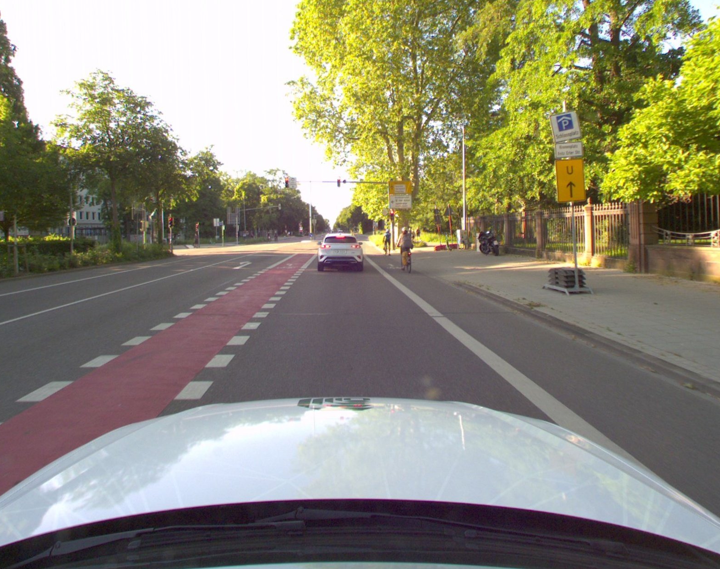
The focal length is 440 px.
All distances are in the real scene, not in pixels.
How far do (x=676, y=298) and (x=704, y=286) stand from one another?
6.32 ft

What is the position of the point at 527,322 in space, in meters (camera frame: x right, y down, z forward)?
(2.73, 0.58, 7.68)

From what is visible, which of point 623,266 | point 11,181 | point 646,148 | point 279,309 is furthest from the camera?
point 11,181

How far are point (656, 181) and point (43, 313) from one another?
13558 mm

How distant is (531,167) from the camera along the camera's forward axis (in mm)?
17938

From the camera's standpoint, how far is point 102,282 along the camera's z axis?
14733mm

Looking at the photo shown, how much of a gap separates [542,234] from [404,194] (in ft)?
56.7

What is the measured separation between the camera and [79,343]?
6218 millimetres

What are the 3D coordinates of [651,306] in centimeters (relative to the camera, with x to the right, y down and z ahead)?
(493, 33, 809)

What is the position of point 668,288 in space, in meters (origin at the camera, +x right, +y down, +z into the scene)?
(6.39, 0.02, 9.86)

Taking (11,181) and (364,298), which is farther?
(11,181)

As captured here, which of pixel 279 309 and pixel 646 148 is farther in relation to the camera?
pixel 646 148

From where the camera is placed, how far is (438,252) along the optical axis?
27595 millimetres

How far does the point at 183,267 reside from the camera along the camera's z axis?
20293 millimetres

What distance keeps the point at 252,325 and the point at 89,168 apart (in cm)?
2321

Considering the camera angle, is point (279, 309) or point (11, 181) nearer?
point (279, 309)

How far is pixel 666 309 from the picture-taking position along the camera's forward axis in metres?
7.82

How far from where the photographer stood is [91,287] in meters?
13.1

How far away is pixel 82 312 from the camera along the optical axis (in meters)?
8.68

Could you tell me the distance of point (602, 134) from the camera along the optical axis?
1598cm

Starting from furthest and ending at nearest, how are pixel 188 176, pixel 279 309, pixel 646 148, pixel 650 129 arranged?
pixel 188 176 > pixel 646 148 > pixel 650 129 > pixel 279 309

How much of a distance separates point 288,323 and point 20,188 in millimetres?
16450

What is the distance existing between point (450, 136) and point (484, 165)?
13.1 meters
